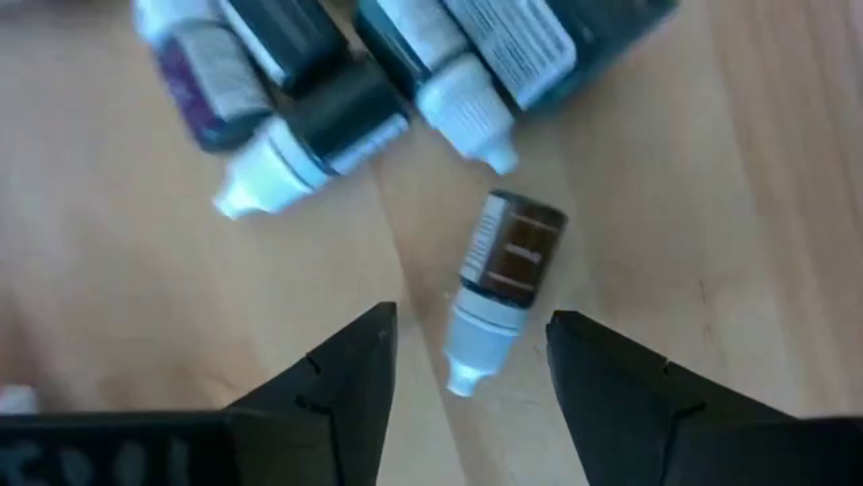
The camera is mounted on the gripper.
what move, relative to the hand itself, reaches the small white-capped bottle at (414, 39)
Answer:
left by 0.6 inches, up by 2.5 inches, forward by 0.0 inches
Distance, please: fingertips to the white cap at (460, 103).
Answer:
2.1 inches
